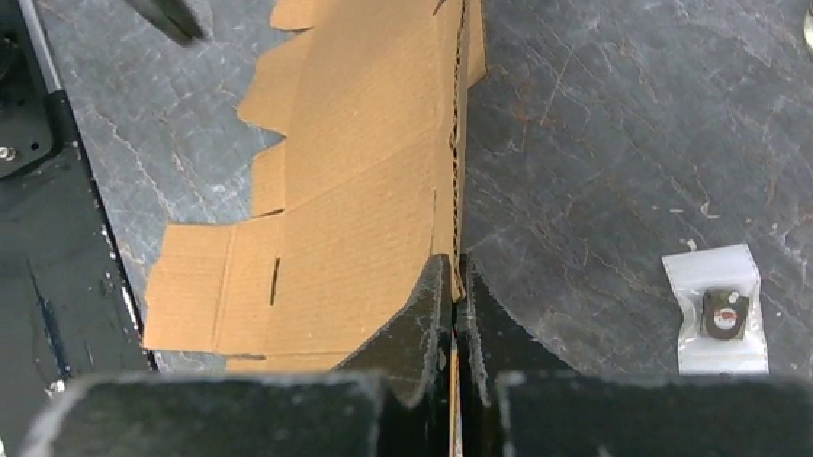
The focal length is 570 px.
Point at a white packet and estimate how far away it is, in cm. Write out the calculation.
Pixel: (723, 267)
Edges: (683, 319), (759, 307)
Span in the image = sqrt((759 - 683)**2 + (319 - 307)**2) = 77 px
Physical span ~ 4.4 cm
Distance = focal length * physical span / span in the image = 570 * 4.4 / 77 = 32.6 cm
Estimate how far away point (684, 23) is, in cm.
37.8
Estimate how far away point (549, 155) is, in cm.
37.4
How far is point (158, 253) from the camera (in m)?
0.40
